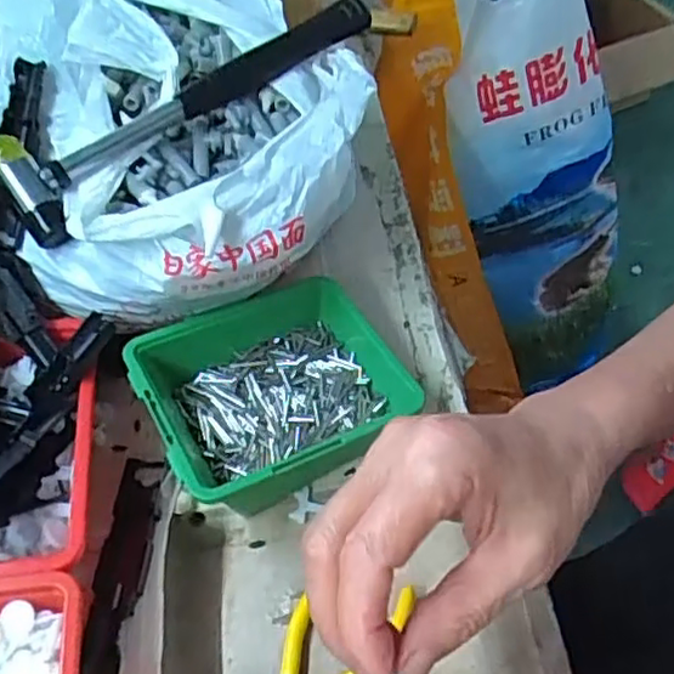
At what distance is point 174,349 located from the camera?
0.423 m

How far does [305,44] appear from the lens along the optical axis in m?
0.476

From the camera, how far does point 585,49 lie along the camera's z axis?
0.805 m

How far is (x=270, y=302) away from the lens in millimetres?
435

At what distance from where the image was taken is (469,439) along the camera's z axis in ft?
0.792

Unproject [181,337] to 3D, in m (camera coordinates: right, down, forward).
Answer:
(-0.085, 0.000, 0.421)

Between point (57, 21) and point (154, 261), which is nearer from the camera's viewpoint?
point (154, 261)

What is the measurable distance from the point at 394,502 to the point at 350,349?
209 mm

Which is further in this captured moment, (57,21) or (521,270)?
(521,270)

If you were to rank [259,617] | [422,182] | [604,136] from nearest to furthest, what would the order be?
[259,617]
[604,136]
[422,182]

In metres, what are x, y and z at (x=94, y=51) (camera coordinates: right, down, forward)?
(-0.146, -0.172, 0.459)

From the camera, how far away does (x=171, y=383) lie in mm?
429

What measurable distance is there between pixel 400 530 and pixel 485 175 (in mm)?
697

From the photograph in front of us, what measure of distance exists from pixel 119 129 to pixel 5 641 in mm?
272

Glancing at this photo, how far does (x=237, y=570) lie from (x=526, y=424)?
18.5cm

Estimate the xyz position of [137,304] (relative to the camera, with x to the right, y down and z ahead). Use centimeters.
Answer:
(-10.4, -1.7, 40.3)

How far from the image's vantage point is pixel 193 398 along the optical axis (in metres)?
0.425

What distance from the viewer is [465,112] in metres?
0.829

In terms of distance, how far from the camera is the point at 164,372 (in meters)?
0.424

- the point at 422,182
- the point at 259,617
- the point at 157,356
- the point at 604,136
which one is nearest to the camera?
the point at 259,617

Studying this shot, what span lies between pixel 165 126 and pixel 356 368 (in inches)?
7.17

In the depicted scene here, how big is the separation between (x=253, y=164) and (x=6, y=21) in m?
0.215

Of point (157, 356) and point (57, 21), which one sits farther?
point (57, 21)
